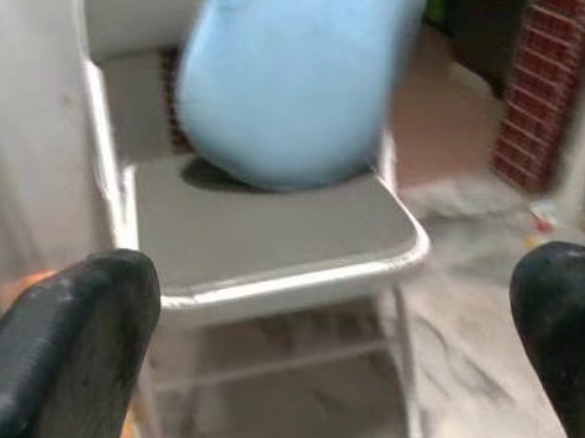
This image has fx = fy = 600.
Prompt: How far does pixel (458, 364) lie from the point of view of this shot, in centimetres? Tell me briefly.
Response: Seen from the camera, pixel (458, 364) lies at a depth of 111.0 centimetres.

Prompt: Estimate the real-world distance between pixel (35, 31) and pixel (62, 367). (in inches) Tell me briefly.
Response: Between pixel (35, 31) and pixel (62, 367), the distance is 36.9 inches.

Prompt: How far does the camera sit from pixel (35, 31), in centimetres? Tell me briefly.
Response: Seen from the camera, pixel (35, 31) lies at a depth of 88.4 centimetres.

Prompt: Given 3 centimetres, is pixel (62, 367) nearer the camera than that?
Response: No.

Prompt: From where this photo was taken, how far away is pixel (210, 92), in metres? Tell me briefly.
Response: The distance from the camera to pixel (210, 92) is 0.828 metres.

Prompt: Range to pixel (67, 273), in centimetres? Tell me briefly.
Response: Pixel (67, 273) is at a depth of 8.1 centimetres.

